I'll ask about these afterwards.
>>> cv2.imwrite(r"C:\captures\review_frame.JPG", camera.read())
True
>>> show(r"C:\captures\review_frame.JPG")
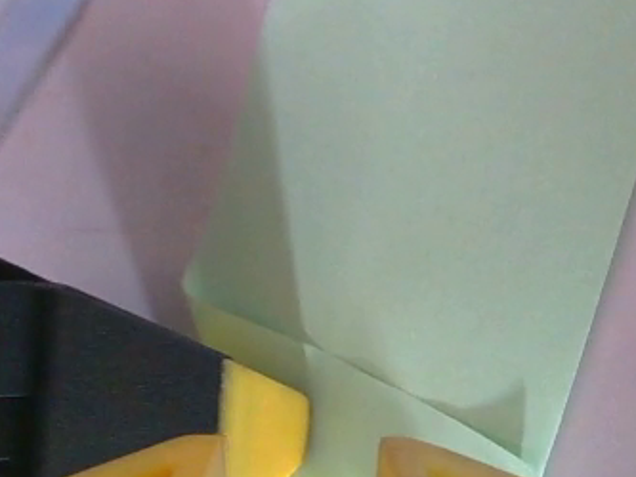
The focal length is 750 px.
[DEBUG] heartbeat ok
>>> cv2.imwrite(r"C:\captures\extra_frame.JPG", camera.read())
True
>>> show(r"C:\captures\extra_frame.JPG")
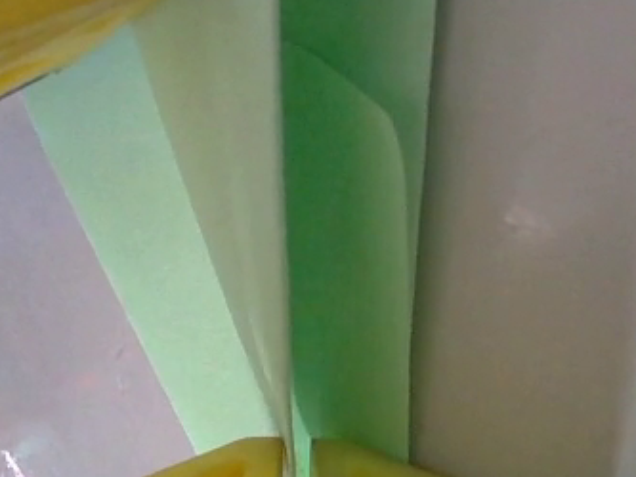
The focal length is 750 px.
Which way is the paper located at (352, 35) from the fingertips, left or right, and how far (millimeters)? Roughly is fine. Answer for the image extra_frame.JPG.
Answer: 4mm to the right.
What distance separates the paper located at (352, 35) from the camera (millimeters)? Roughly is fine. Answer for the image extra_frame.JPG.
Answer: The paper located at (352, 35) sits about 69mm away.
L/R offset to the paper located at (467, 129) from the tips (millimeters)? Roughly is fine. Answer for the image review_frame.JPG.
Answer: It comes to 36mm to the right.
